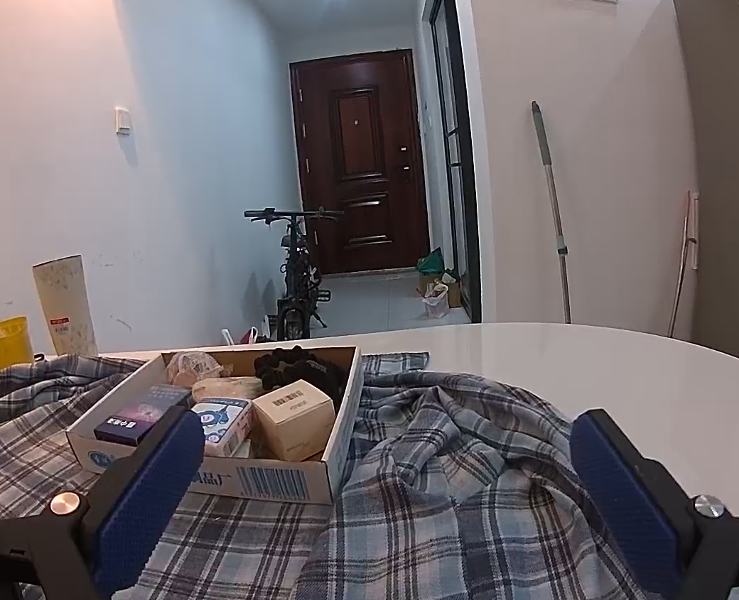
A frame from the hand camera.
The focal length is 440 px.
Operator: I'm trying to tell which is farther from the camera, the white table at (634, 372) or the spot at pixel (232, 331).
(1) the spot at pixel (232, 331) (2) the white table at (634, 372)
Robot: 1
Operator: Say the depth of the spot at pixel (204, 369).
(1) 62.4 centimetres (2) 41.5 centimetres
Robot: 2
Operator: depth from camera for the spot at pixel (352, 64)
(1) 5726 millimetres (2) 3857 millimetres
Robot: 2
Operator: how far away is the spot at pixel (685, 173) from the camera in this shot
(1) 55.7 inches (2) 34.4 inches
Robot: 1
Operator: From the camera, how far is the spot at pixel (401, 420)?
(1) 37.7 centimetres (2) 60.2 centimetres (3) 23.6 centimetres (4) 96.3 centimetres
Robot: 1
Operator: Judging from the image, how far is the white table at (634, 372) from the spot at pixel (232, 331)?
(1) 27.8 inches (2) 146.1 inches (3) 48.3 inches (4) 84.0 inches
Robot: 4
